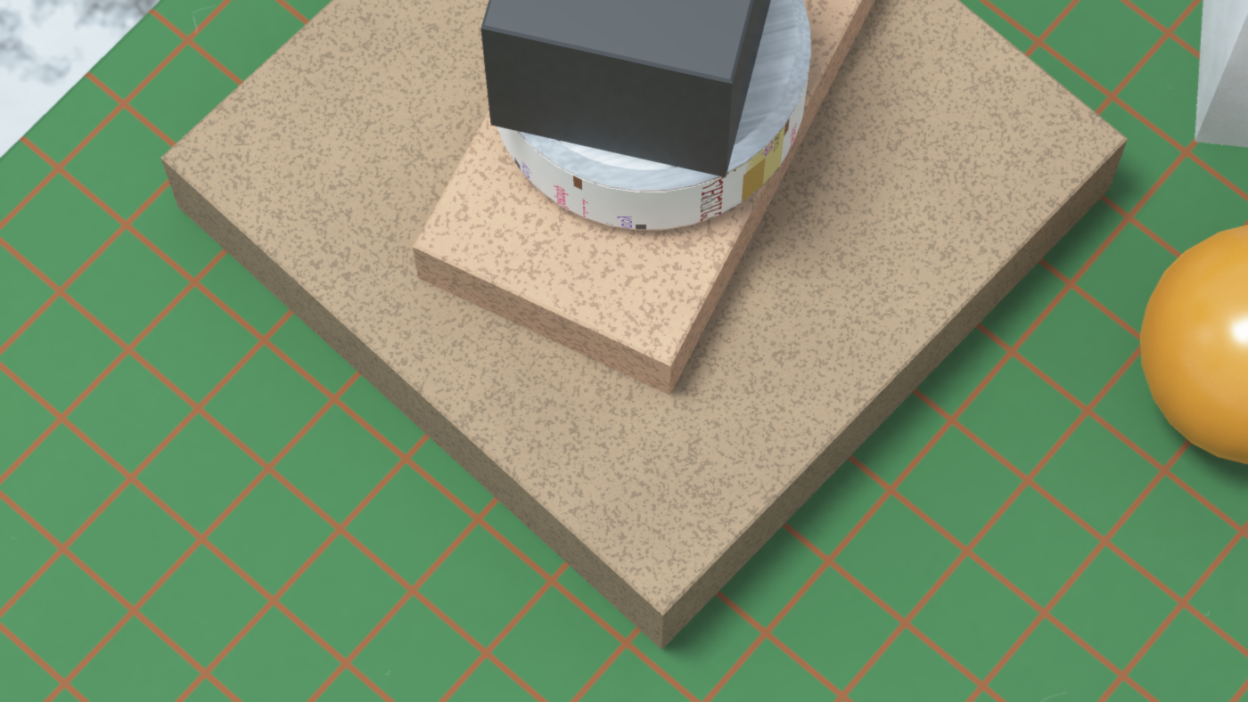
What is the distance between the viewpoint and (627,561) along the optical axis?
0.826 meters

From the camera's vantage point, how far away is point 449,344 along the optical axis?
0.847 meters

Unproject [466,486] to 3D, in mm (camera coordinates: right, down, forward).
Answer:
(-44, 38, 872)

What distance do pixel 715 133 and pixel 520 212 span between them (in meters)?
0.080

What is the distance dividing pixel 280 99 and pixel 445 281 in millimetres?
76

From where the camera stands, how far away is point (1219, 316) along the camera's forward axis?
0.828 metres

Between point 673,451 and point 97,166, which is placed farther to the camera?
point 97,166

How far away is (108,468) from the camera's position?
87.4cm

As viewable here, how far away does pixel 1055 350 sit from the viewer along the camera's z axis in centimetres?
88.5

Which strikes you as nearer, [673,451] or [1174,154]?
[673,451]

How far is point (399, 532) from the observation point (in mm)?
867

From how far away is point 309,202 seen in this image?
86.2 cm

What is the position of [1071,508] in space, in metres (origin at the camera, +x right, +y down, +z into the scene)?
(0.124, 0.044, 0.869)

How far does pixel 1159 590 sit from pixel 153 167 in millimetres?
311

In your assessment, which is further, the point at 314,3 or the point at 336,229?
the point at 314,3

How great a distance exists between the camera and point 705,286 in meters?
0.827

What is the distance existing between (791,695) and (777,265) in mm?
117

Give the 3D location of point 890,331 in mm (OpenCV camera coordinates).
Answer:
(73, -5, 848)

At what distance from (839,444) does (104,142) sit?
234 millimetres

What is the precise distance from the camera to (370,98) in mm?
873

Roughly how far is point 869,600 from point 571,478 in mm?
92
